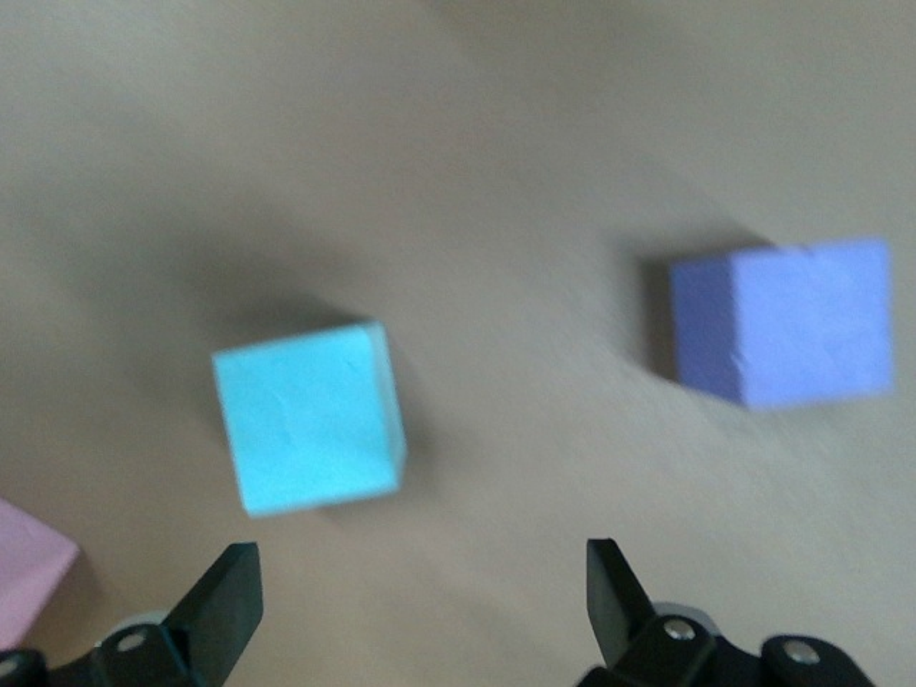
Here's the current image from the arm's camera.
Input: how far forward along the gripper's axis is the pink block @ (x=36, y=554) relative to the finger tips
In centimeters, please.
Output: 10 cm
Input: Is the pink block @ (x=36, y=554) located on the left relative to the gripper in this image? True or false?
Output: True
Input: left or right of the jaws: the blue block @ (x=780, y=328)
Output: Right
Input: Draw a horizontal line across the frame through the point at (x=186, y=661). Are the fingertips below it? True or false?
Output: False
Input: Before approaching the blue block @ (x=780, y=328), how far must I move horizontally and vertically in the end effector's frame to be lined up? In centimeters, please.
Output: Right: 13 cm, up: 6 cm
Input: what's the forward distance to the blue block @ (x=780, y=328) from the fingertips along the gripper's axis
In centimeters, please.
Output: 5 cm
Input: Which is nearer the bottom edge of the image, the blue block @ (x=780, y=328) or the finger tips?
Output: The finger tips
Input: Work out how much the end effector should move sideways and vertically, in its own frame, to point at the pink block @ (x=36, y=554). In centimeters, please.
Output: Left: 20 cm, down: 5 cm
